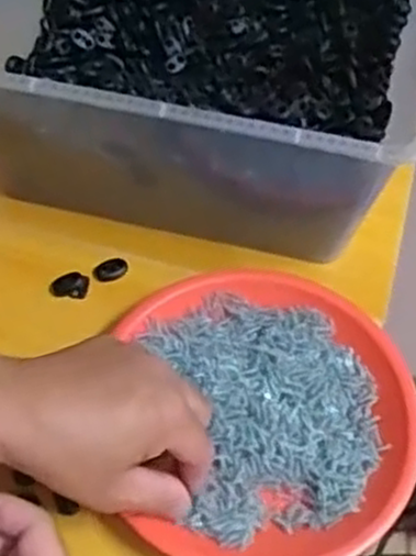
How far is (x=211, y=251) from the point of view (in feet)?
1.913

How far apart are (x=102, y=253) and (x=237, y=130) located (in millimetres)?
153

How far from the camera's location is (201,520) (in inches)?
18.63

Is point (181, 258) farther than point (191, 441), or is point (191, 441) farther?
point (181, 258)

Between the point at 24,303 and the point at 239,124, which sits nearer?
the point at 239,124

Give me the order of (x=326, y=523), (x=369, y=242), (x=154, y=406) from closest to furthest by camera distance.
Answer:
(x=154, y=406), (x=326, y=523), (x=369, y=242)

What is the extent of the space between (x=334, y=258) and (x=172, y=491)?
0.703 ft

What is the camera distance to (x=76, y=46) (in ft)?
2.068

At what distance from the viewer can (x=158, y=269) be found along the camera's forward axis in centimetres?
57.7

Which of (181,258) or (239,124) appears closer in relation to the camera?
(239,124)

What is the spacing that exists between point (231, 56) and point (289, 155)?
193 millimetres

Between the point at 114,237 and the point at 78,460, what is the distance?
8.04 inches

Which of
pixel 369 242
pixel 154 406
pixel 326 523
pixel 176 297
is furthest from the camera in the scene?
pixel 369 242

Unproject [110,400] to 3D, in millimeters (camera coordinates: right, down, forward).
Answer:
(-49, 61, 416)

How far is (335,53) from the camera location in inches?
24.29

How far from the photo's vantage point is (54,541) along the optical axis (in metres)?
0.406

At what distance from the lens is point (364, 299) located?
0.587m

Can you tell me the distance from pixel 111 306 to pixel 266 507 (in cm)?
16.9

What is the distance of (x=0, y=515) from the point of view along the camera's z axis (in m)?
0.414

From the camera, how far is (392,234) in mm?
600

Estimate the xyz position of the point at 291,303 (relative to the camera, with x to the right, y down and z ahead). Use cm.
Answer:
(5.4, 1.7, 55.0)

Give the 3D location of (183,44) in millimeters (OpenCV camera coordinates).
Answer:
(-19, -182, 656)

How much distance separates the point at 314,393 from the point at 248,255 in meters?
0.113
